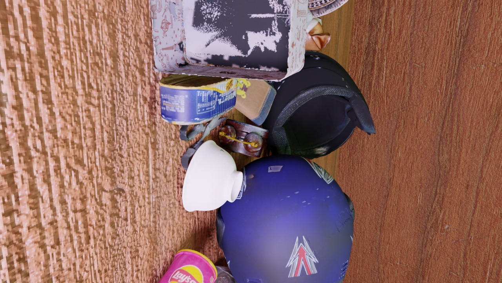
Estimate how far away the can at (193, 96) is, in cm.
49.1
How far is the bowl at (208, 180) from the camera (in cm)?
56.9
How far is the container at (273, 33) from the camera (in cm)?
57.5
